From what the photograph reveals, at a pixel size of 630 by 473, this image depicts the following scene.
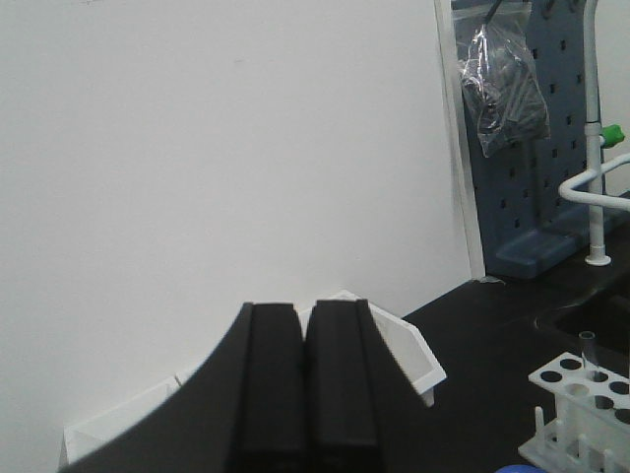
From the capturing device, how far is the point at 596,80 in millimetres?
872

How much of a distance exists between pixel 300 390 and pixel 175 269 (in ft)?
2.131

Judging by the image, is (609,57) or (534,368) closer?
(534,368)

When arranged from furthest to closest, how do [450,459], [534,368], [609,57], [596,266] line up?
1. [609,57]
2. [596,266]
3. [534,368]
4. [450,459]

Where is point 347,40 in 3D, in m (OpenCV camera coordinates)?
(0.074, -0.287, 0.800)

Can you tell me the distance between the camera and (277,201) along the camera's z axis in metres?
0.777

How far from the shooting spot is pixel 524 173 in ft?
3.364

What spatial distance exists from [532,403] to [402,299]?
12.45 inches

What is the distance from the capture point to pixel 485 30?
894mm

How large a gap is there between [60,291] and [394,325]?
1.542ft

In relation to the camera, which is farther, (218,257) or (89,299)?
(218,257)

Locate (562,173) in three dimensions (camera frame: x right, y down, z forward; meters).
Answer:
(0.582, -0.093, 1.093)

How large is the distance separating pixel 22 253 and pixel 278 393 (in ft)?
2.049

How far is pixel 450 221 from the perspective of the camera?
980 mm

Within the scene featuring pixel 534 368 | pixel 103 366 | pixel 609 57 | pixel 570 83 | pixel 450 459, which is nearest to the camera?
pixel 450 459

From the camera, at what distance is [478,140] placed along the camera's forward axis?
939 mm

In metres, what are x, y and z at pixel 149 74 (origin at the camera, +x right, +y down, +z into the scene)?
(-0.206, -0.189, 0.652)

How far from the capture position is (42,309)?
628 millimetres

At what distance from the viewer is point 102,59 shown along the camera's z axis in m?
0.622

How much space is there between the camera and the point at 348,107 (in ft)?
2.689

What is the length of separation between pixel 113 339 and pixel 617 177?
130.8cm

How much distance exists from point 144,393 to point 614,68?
126.4cm

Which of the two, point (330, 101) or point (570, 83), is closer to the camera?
point (330, 101)
